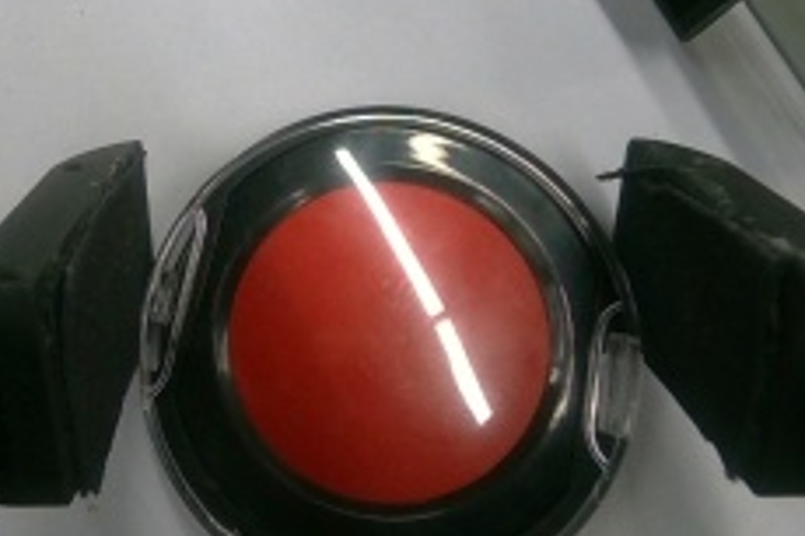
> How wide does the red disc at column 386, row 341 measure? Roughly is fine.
About 0.04 m.
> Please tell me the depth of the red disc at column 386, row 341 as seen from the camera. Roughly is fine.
About 0.08 m.
